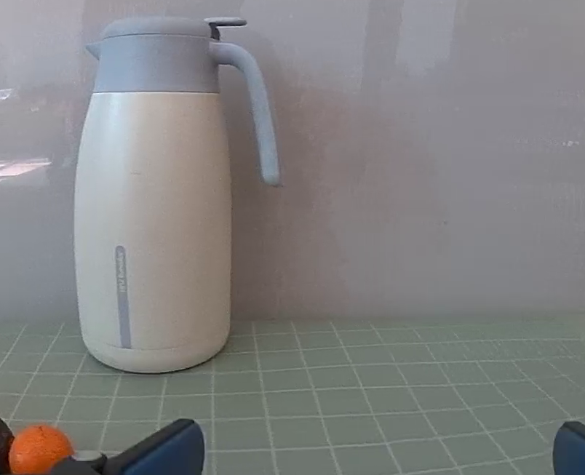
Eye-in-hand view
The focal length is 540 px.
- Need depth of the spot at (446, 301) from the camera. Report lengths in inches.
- I'd estimate 21.4 in.
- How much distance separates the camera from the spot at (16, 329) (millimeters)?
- Depth: 454 mm.
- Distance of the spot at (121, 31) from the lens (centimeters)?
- Looks like 35.7 cm.
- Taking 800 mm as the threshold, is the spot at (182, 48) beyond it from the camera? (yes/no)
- no
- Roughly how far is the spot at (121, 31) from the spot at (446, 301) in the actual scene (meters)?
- Somewhere around 0.402 m.
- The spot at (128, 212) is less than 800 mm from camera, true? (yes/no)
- yes
